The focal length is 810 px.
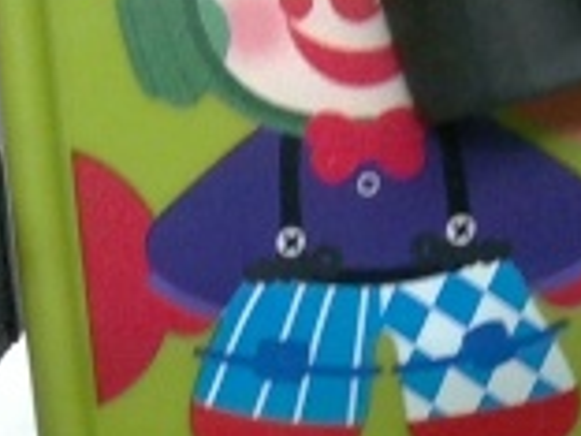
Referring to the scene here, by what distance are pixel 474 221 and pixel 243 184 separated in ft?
0.071

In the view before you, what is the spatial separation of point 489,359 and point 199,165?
3.3 centimetres

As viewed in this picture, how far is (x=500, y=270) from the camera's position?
75 millimetres

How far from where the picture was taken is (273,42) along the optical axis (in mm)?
72

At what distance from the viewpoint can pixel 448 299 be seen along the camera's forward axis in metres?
0.076

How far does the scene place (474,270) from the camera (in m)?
0.075

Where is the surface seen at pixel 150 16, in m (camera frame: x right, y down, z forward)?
(-0.013, -0.018, 0.073)

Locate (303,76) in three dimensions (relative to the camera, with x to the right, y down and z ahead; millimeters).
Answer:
(1, -13, 73)

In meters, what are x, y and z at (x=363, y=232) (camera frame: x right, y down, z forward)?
(0.007, 0.001, 0.075)

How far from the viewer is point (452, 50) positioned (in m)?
0.065

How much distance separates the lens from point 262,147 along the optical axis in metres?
0.074

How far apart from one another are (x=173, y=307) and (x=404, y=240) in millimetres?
23

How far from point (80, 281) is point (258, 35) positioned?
28 millimetres

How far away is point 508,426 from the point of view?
0.255 feet

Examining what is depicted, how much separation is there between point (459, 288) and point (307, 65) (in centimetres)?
2.5

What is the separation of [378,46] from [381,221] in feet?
0.052

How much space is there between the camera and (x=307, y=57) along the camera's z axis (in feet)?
0.238

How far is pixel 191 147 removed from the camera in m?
0.075
